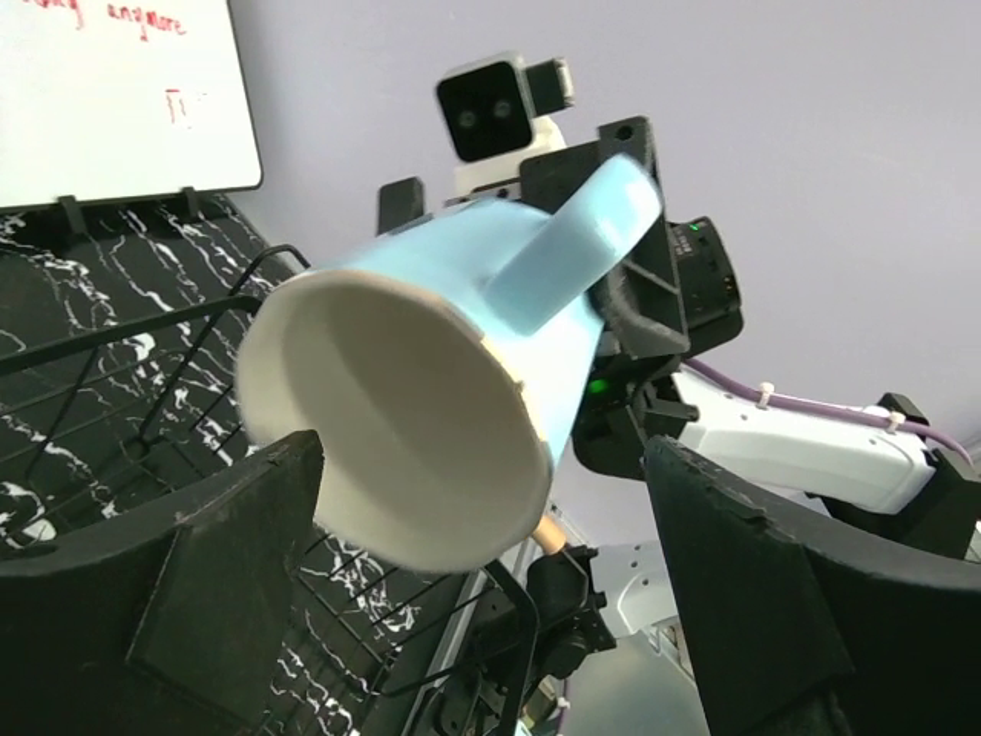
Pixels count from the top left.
Do I correct left or right to get aligned with the blue mug at (434, 353)? Answer in JSON. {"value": "left"}
How much farther forward along the gripper's pointing direction is the blue mug at (434, 353) than the fingertips in inches? Answer in JSON. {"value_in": 0.3}
